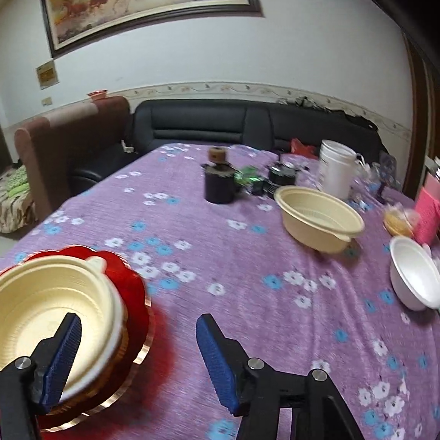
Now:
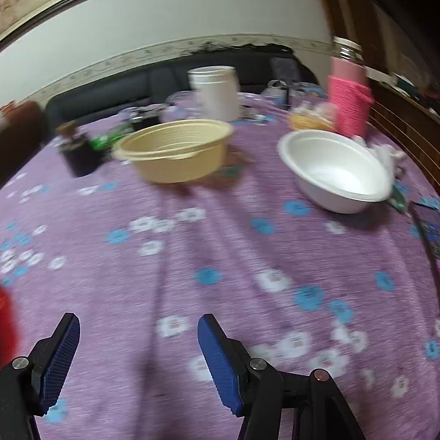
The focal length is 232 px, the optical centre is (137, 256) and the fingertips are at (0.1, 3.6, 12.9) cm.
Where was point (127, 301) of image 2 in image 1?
[289, 342]
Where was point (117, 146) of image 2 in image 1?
[277, 196]
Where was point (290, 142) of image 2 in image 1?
[394, 245]
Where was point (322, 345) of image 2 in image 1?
[394, 392]
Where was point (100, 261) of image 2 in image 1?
[262, 301]
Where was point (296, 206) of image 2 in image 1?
[386, 295]
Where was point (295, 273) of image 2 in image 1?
[387, 345]
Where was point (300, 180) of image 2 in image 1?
[394, 277]
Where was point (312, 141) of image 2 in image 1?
[406, 248]
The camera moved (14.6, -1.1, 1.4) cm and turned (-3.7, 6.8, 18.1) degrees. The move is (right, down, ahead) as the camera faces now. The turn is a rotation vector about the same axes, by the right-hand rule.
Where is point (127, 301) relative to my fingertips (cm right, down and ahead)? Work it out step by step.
Same point in image 1: (289, 342)
Lens distortion: too large to triangulate
Estimated depth ≈ 17.9 cm
Right of the camera = (x − centre x) × depth ÷ focal length = (127 − 137) × 17.9 ÷ 232 = -0.8 cm
Down from the camera = (y − centre y) × depth ÷ focal length = (301 − 256) × 17.9 ÷ 232 = 3.5 cm
From the fingertips = (right, down, depth) − fingertips = (-0.8, 3.5, 17.9) − (0.1, 3.6, 12.9) = (-0.9, -0.1, 5.0) cm
Between the fingers? no
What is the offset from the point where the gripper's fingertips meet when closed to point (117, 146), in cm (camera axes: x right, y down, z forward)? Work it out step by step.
Same point in image 1: (277, 196)
Lens distortion: too large to triangulate
Estimated depth ≈ 25.7 cm
Right of the camera ≈ -2.4 cm
Down from the camera ≈ -13.2 cm
From the fingertips = (right, down, depth) − fingertips = (-2.4, -13.2, 25.7) − (0.1, 3.6, 12.9) = (-2.5, -16.8, 12.8) cm
Between the fingers? no
